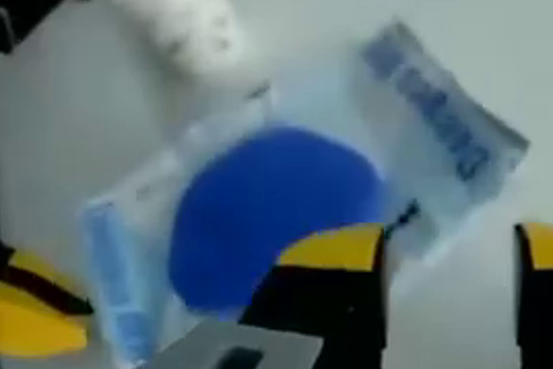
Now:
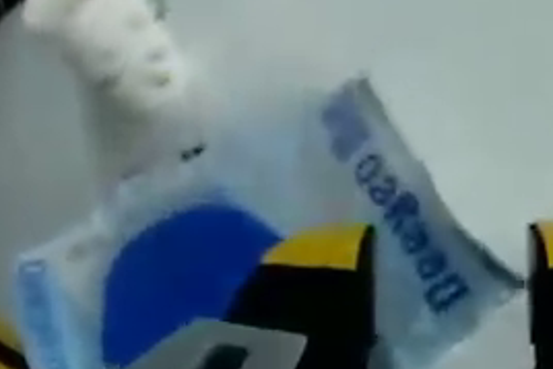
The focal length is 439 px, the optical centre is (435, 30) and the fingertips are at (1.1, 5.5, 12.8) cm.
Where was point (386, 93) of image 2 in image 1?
[419, 33]
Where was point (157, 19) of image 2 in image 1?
out of view
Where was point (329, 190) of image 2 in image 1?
[375, 105]
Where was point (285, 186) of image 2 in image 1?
[339, 109]
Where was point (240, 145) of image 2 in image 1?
[299, 81]
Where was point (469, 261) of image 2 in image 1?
[491, 134]
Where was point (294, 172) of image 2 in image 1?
[345, 97]
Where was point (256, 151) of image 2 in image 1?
[313, 84]
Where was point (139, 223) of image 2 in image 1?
[209, 155]
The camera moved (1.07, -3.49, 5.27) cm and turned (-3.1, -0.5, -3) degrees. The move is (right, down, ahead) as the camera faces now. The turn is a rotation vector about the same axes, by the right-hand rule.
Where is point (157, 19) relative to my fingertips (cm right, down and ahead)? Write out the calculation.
In image 1: out of view, so can't triangulate
Depth ≈ 17.4 cm
Right of the camera ≈ -12.9 cm
Down from the camera ≈ -0.5 cm
Offset = (right, down, depth) − fingertips = (-12.9, -0.5, 17.4) − (1.1, 5.5, 12.8) = (-14.0, -6.0, 4.6) cm
Between the fingers? no
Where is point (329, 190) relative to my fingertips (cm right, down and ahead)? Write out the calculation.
In image 1: (375, 105)
Lens distortion: too large to triangulate
Depth ≈ 14.5 cm
Right of the camera ≈ -3.8 cm
Down from the camera ≈ 5.7 cm
Offset = (right, down, depth) − fingertips = (-3.8, 5.7, 14.5) − (1.1, 5.5, 12.8) = (-4.9, 0.2, 1.7) cm
Between the fingers? no
